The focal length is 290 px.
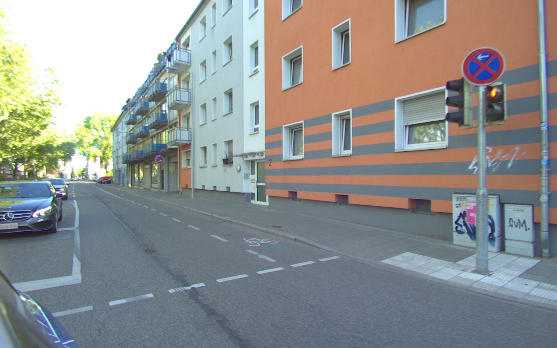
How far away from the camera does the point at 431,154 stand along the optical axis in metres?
6.79

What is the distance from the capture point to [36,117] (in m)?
36.2

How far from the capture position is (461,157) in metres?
6.27

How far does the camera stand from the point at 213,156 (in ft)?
58.3

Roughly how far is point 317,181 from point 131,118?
123ft

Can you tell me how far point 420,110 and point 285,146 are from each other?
544 cm

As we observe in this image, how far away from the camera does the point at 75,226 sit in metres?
9.60

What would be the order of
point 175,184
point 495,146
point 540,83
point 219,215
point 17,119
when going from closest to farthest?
point 540,83
point 495,146
point 219,215
point 175,184
point 17,119

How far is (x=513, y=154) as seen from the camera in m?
5.55

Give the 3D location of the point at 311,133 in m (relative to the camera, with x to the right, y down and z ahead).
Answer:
(1.32, -1.37, 10.22)

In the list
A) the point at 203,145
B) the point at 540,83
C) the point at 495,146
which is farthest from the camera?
the point at 203,145

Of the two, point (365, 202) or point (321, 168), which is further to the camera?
point (321, 168)

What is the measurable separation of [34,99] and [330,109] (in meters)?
40.4

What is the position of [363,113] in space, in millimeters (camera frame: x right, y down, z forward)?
(2589, -1665, 8383)

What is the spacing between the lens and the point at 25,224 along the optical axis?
25.2ft

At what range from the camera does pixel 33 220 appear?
7.85m

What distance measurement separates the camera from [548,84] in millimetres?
4950

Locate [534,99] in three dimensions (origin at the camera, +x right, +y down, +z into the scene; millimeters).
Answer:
(4712, -1299, 5242)

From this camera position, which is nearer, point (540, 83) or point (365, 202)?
point (540, 83)

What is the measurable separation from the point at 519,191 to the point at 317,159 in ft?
18.3

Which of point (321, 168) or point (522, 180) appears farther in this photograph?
point (321, 168)

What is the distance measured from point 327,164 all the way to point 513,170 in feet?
16.2

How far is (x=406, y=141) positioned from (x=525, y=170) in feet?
8.84
